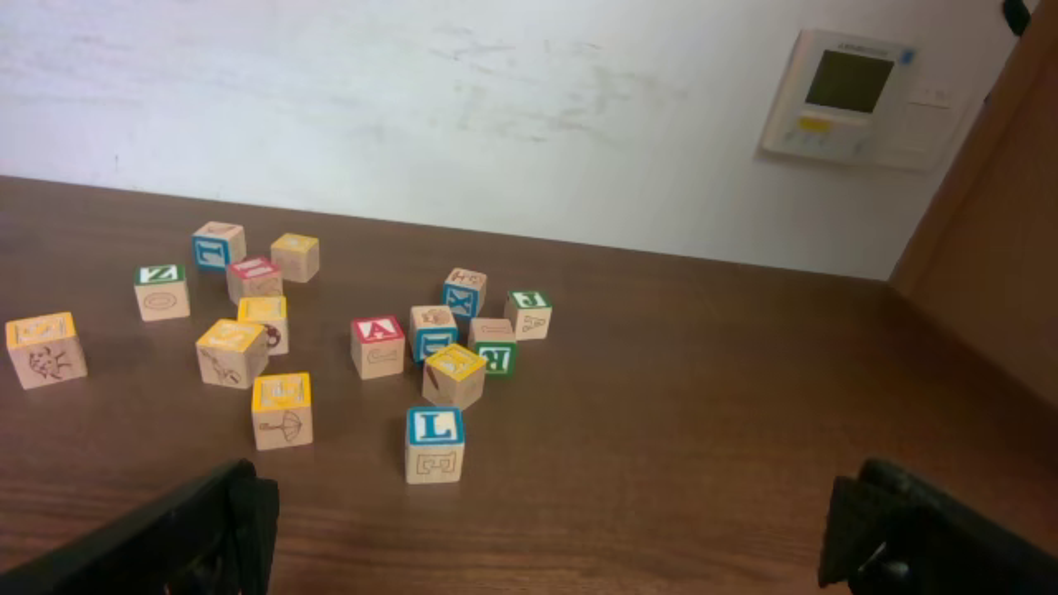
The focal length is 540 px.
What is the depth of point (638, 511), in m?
0.31
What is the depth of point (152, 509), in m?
0.07
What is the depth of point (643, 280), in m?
0.59
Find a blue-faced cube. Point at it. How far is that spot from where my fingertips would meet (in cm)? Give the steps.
Where the fingertips would meet: pixel (523, 492), depth ≈ 9.5 cm
Blue-faced cube: pixel (219, 240), depth ≈ 45.8 cm
Ahead = object depth - fingertip depth = 45.8 - 9.5 = 36.3 cm
Right of the fingertips ≈ -26.2 cm
Down from the fingertips ≈ -8.2 cm
Straight-line distance = √(ahead² + right² + down²) = √(36.3² + (-26.2)² + (-8.2)²) = 45.5 cm
